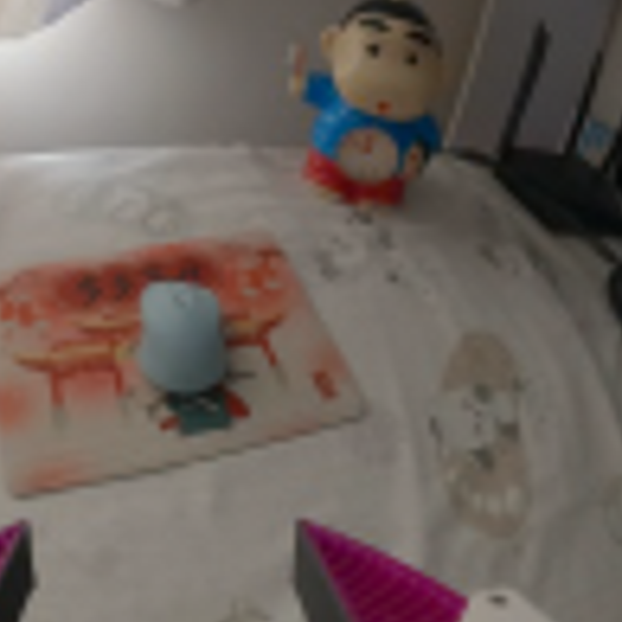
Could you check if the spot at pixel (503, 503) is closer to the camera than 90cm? Yes
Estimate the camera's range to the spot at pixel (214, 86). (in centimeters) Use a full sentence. The distance from the camera to the spot at pixel (214, 86) is 76.1cm.
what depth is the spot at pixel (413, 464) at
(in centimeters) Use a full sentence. Relative to the camera, the spot at pixel (413, 464) sits at a depth of 39.8cm.
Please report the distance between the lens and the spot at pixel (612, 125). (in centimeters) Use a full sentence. The camera is separated from the spot at pixel (612, 125) by 84.8cm.
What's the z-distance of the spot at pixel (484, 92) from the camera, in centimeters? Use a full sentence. Measured from the camera, the spot at pixel (484, 92) is 85.8cm away.
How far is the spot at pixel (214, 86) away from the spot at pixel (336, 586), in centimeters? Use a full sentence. The vector from the spot at pixel (214, 86) to the spot at pixel (336, 586) has a length of 76.3cm.
